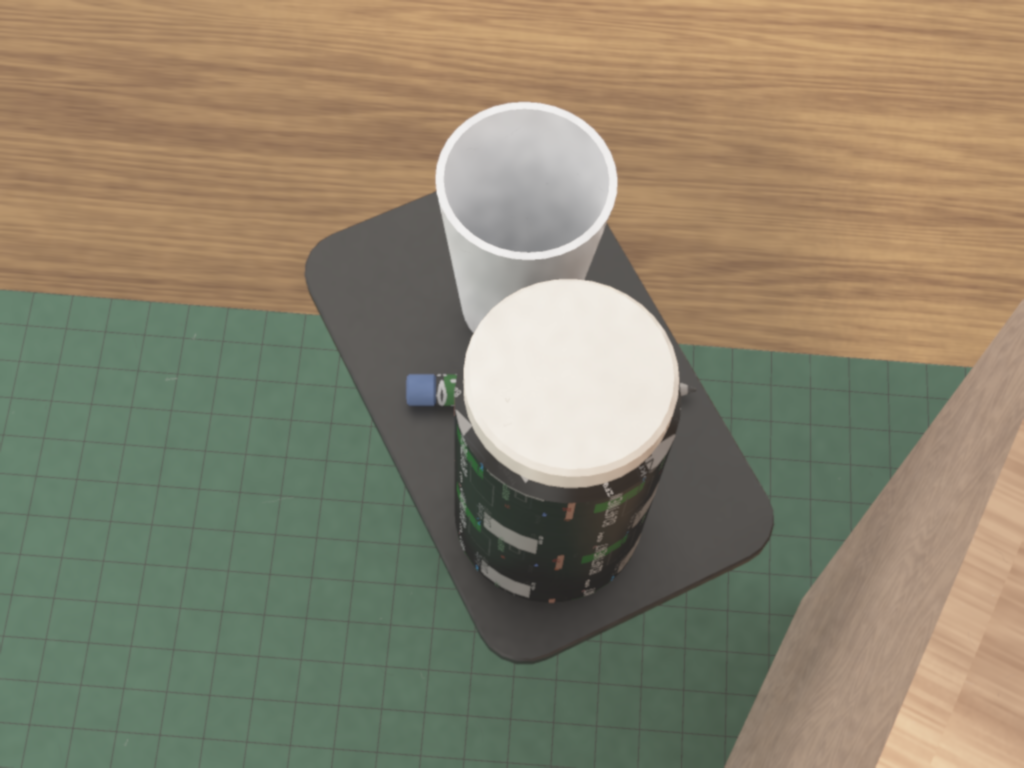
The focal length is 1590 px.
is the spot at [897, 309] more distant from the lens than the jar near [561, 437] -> Yep
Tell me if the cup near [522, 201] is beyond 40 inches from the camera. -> Nope
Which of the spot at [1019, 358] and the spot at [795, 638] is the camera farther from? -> The spot at [795, 638]
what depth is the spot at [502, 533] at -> 23.8 inches
